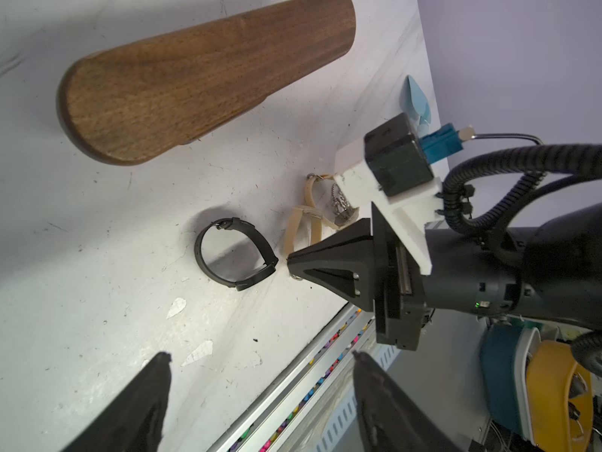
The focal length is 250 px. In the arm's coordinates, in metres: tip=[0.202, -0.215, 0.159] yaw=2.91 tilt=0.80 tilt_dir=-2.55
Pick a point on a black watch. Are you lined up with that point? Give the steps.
Black watch: pixel (234, 223)
Where the gripper would land if lowered vertically: (167, 300)
Gap right in the picture ~ 0.057 m
Gap up in the picture ~ 0.063 m
Picture right, in the arm's axes = (cos(yaw), sin(yaw)) = (cos(2.91), sin(2.91)) = (-0.973, 0.230)
Picture up, in the arm's axes = (-sin(yaw), cos(yaw)) = (-0.230, -0.973)
Move = gap right * picture right + gap up * picture up = 0.057 * (-0.973, 0.230) + 0.063 * (-0.230, -0.973) = (-0.070, -0.048) m
New position = tip + move = (0.202, -0.215) + (-0.070, -0.048) = (0.132, -0.263) m
Length of the move = sqrt((-0.070)**2 + (-0.048)**2) = 0.085 m
Lined up (within 0.02 m)? 0.085 >= 0.02, so no
